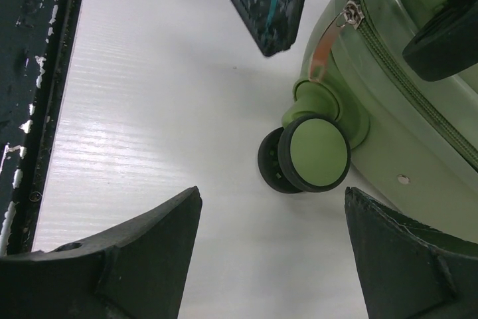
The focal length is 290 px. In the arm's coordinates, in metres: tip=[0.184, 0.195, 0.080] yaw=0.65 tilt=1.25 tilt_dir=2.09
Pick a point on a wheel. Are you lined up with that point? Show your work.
Wheel: at (313, 154)
Spot straight below the gripper: (235, 213)
Gap right in the image ≈ 0.039 m
Gap up in the image ≈ 0.035 m
Image right, in the arm's axes = (cos(yaw), sin(yaw)) = (cos(0.65), sin(0.65)) = (0.796, 0.605)
Image up, in the arm's axes = (-sin(yaw), cos(yaw)) = (-0.605, 0.796)
Move = gap right × image right + gap up × image up = 0.039 × (0.796, 0.605) + 0.035 × (-0.605, 0.796) = (0.010, 0.051) m
Target = tip + move = (0.184, 0.195) + (0.010, 0.051) = (0.194, 0.246) m
Distance to move = √(0.010² + 0.051²) = 0.052 m
Lined up (within 0.02 m)? 0.052 ≥ 0.02, so no
